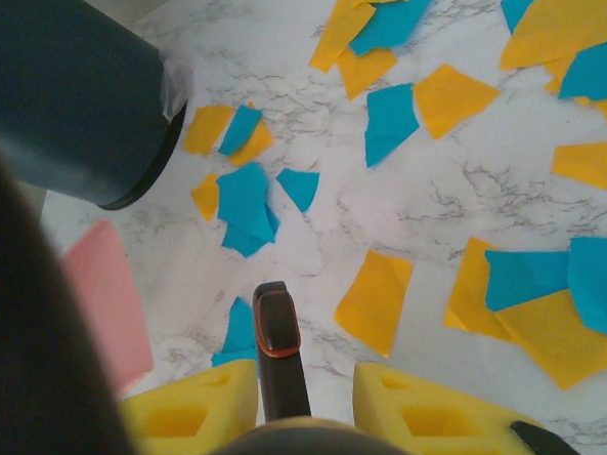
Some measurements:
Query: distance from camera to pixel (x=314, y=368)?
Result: around 31.0 cm
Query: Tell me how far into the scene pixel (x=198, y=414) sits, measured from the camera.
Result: around 7.0 cm
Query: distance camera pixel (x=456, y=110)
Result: around 29.1 cm
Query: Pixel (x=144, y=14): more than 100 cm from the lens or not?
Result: no
